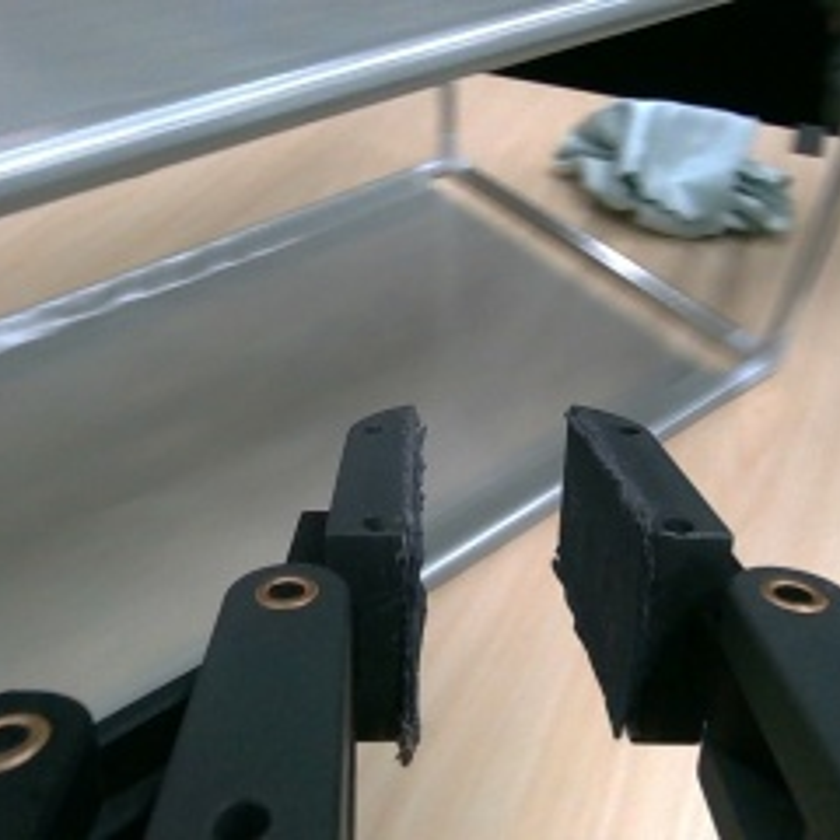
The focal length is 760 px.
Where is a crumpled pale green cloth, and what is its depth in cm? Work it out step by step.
Location: (673, 166)
Opposite edges: (554, 160), (788, 178)
Size in pixels = √((788 - 554)² + (178 - 160)²) = 235 px
True size ≈ 15.3 cm
Depth = focal length × true size / size in pixels = 760 × 15.3 / 235 = 49.5 cm
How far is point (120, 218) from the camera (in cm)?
49.0
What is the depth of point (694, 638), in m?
0.077
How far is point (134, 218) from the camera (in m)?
0.490
